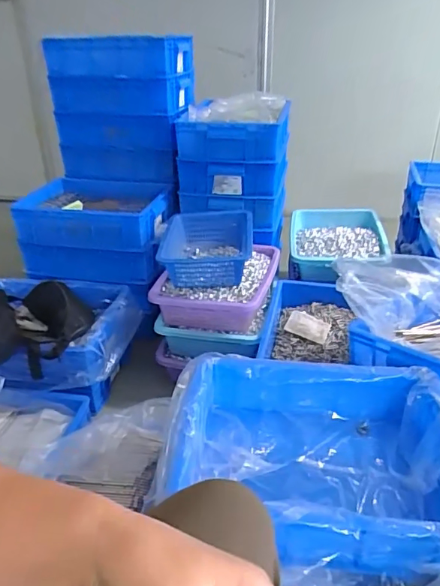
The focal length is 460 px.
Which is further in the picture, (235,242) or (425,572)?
(235,242)

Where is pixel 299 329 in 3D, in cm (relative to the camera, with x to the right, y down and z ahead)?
(21.2, 9.8, 122.7)

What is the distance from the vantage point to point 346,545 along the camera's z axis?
57.2 cm

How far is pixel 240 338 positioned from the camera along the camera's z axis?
3.826ft

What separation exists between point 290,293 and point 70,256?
66.7 centimetres

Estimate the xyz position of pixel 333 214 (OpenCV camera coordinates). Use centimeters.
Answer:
(38.2, -26.5, 155.5)

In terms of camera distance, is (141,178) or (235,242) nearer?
(235,242)

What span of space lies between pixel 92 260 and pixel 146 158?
0.41m

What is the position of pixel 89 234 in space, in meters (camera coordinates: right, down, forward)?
(-0.384, -0.173, 1.363)

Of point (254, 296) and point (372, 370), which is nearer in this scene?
point (372, 370)

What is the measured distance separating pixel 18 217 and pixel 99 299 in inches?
13.75

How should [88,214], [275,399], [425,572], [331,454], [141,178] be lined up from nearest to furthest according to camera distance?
[425,572], [331,454], [275,399], [88,214], [141,178]

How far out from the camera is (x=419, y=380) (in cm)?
79.0

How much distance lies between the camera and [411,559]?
0.59 metres

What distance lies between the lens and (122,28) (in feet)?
6.98

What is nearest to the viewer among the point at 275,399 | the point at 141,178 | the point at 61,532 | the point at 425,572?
the point at 61,532

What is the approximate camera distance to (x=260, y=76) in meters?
2.10

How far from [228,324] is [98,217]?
1.656 feet

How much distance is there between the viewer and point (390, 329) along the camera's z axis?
973 mm

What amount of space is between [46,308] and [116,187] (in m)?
0.56

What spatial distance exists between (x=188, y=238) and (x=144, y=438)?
0.63 meters

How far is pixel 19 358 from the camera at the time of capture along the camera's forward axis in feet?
3.61

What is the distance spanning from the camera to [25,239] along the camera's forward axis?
141.6 cm
